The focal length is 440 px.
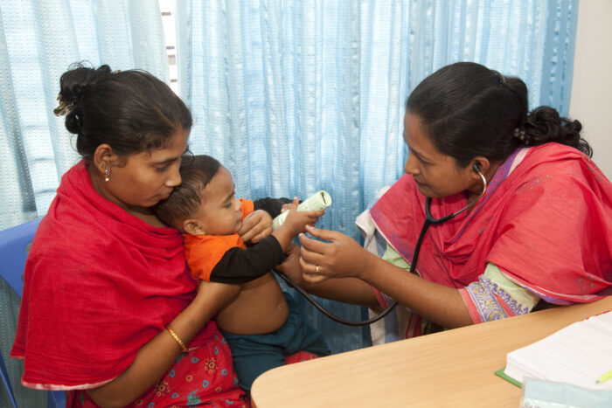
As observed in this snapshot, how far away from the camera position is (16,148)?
1422 mm

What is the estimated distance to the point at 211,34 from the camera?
1.58m

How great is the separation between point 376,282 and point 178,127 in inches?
27.6

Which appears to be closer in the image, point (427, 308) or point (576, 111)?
point (427, 308)

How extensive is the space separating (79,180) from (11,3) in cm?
67

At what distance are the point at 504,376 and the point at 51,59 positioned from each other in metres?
1.52

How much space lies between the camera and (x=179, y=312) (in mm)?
1230

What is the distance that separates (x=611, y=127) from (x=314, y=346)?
2113 mm

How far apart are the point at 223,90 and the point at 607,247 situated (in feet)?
4.33

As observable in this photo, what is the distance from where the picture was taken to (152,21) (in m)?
1.51

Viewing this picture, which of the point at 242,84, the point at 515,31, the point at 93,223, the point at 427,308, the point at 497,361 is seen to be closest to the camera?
the point at 497,361

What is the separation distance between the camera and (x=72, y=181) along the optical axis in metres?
1.09

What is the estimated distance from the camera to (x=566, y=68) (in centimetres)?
223

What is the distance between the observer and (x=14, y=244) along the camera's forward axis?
1.24 m

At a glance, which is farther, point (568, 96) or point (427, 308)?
point (568, 96)

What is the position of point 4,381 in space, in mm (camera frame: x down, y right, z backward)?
(486, -824, -1208)

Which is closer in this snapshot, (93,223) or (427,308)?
(93,223)

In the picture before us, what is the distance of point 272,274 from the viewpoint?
145cm

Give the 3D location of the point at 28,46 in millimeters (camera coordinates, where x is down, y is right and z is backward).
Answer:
(-482, -850, -1352)

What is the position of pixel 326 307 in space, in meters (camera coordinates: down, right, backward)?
(0.47, 0.09, -2.03)

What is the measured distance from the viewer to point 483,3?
2.01 m

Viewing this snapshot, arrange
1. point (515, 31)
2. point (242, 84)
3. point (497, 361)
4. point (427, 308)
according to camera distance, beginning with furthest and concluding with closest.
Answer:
point (515, 31) → point (242, 84) → point (427, 308) → point (497, 361)

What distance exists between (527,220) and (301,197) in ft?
3.09
